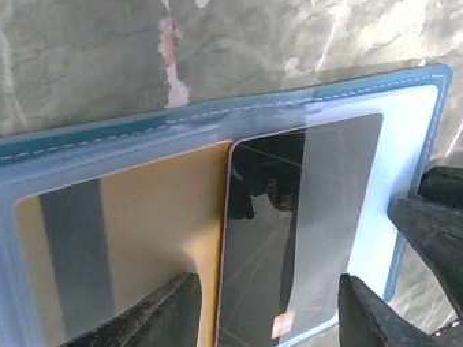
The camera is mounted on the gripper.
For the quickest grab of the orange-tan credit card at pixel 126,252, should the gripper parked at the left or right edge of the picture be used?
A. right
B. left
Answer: B
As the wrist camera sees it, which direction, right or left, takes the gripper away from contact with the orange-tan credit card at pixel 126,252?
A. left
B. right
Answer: B
